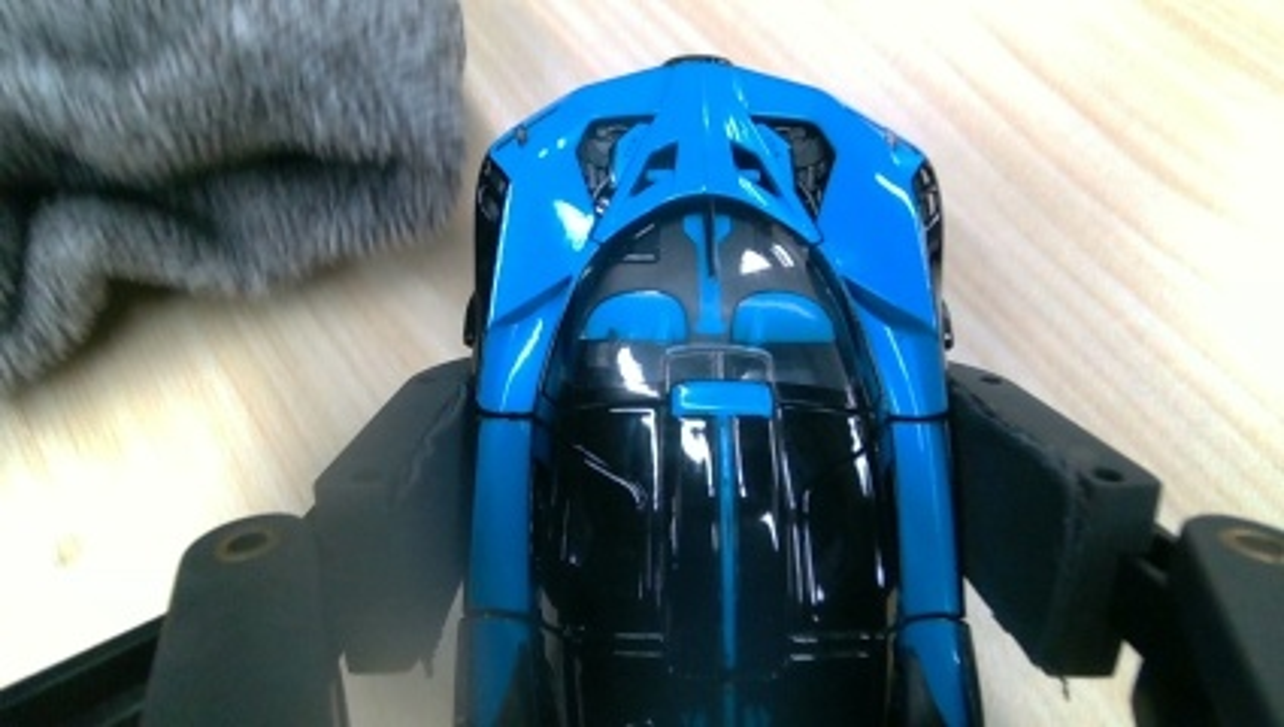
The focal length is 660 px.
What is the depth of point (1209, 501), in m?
0.115
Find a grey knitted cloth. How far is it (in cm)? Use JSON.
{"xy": [234, 128], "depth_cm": 11.4}
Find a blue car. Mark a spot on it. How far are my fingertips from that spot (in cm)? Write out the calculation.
Where the fingertips would meet: at (693, 401), depth ≈ 11.2 cm
Blue car: at (716, 583), depth ≈ 6.8 cm
Ahead = object depth − fingertip depth = 6.8 − 11.2 = -4.4 cm
Right of the fingertips ≈ -0.1 cm
Down from the fingertips ≈ 1.6 cm
Total distance = √(ahead² + right² + down²) = √((-4.4)² + (-0.1)² + 1.6²) = 4.7 cm
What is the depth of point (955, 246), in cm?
13.3
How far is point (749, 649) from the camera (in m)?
0.068
